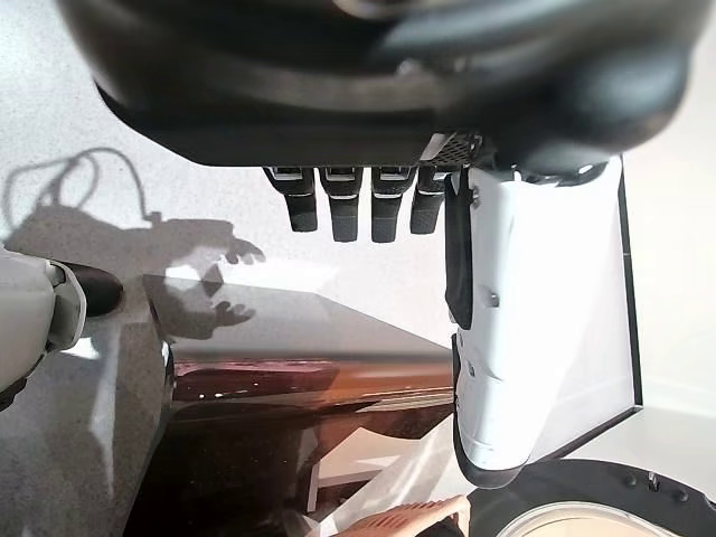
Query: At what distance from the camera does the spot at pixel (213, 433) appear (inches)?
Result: 8 inches
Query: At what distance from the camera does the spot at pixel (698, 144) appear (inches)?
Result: 48 inches
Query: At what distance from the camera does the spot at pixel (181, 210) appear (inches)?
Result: 21 inches
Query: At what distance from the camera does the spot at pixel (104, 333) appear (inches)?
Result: 19 inches
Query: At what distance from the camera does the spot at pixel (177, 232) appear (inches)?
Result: 21 inches
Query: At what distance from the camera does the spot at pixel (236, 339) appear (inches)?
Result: 10 inches
